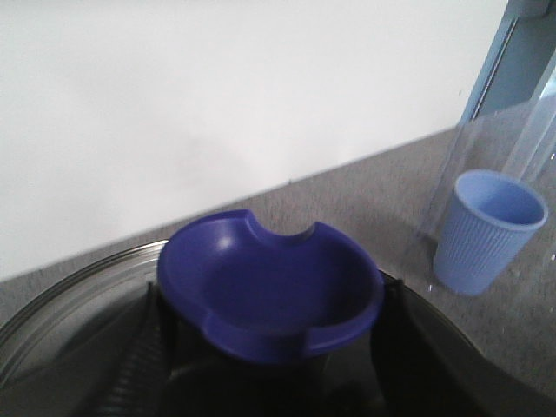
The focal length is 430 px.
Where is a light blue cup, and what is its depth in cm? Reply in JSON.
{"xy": [485, 234], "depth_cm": 38.3}
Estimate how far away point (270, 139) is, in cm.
48.3
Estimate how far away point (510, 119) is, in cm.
75.8
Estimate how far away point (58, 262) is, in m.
0.406
